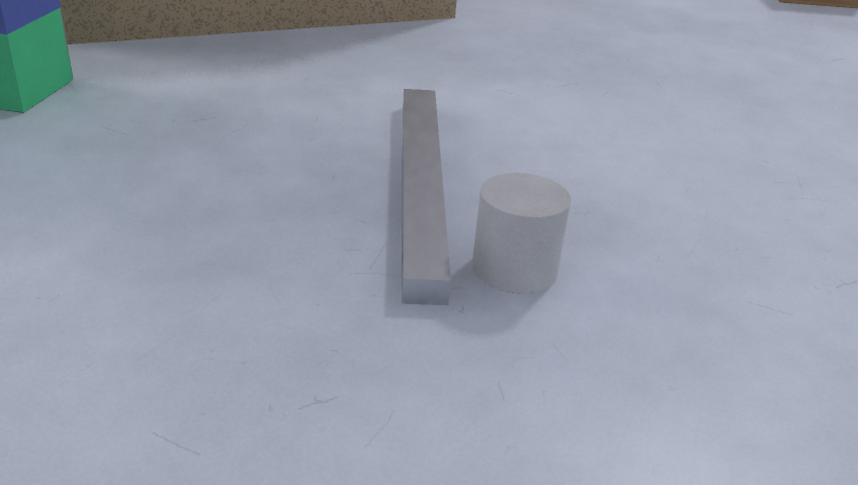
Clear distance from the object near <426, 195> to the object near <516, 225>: 0.008 m
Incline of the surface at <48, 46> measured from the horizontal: 90°
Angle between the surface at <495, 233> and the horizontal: 90°
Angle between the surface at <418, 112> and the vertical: 90°
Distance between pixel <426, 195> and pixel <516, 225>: 0.047 m
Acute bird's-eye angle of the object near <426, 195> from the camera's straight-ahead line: 4°
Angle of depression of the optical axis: 32°
